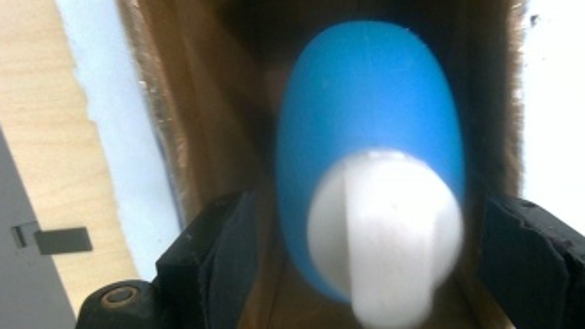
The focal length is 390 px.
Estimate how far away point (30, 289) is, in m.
1.055
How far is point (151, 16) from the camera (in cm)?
10.2
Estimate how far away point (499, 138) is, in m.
0.108
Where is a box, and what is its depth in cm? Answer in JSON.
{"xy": [220, 32], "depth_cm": 16.4}
